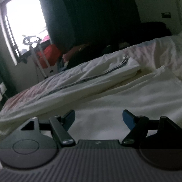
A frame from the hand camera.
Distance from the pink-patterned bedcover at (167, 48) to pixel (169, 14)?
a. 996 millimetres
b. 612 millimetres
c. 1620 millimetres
a
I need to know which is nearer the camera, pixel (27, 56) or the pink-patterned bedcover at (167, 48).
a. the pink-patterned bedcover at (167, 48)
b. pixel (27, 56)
a
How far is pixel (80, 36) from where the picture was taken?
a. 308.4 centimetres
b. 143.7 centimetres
b
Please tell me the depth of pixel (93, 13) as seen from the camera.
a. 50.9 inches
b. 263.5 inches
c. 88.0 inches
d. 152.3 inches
a
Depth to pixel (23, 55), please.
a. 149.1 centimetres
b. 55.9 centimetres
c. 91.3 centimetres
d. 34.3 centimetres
a
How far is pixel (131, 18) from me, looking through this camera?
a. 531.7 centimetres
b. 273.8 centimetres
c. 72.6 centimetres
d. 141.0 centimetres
d
